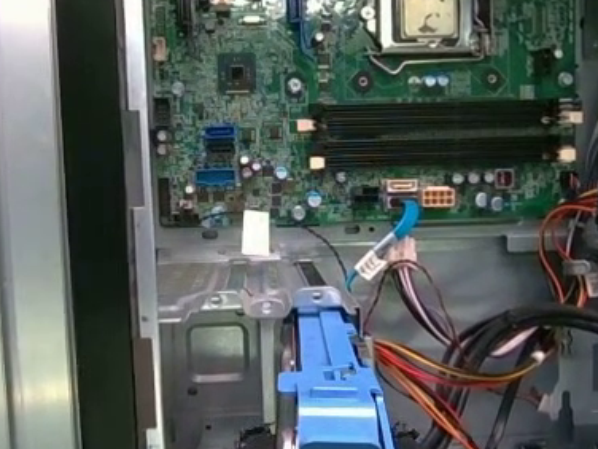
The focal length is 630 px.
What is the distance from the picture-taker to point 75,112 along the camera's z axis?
19.9cm

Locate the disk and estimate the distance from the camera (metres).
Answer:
(337, 427), 0.129 metres

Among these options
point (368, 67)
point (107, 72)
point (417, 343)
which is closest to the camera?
point (107, 72)

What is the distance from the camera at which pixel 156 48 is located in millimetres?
349

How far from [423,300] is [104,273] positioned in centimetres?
22.7

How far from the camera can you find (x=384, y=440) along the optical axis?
134 mm

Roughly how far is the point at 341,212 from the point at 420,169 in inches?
2.04

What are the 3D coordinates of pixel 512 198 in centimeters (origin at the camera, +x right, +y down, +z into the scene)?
(12.5, -1.5, 37.2)

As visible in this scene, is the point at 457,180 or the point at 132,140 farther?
the point at 457,180

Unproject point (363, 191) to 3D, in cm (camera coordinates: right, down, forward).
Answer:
(3.6, -1.9, 35.9)

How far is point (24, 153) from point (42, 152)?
1.0 cm

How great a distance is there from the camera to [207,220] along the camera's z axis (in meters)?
0.360

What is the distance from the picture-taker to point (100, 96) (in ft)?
0.653

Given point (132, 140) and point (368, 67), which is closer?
point (132, 140)

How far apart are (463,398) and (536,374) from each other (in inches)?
3.27

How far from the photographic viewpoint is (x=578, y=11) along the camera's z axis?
1.218 ft

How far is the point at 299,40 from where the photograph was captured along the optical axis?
1.160ft

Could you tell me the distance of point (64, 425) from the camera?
382mm
